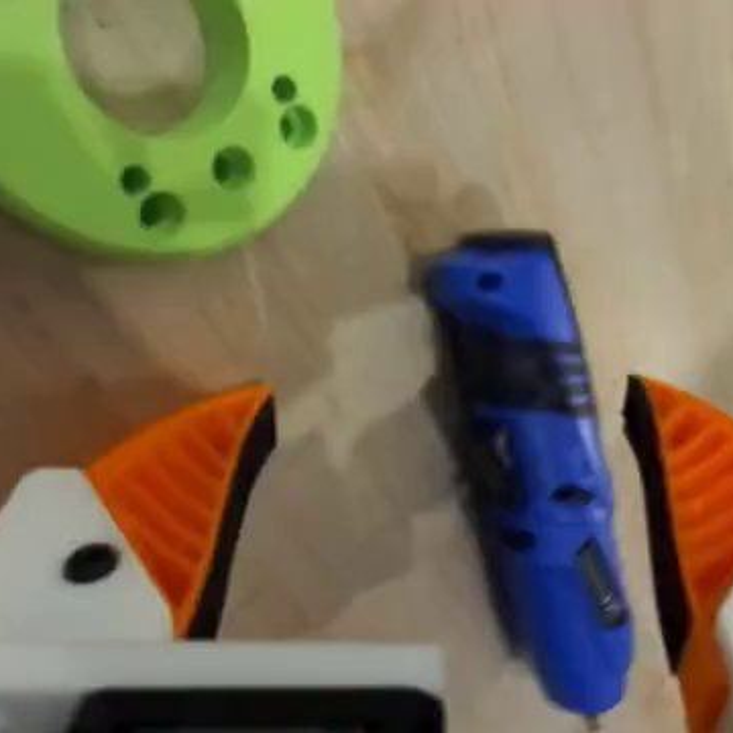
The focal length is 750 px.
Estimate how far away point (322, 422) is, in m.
0.22
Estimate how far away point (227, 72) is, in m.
0.17
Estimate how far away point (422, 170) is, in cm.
22.3
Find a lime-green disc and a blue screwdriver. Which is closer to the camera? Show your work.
Lime-green disc: pixel (108, 129), depth ≈ 14.4 cm
Blue screwdriver: pixel (530, 469), depth ≈ 24.0 cm
Depths: 14.4 < 24.0
Closer to the camera: lime-green disc
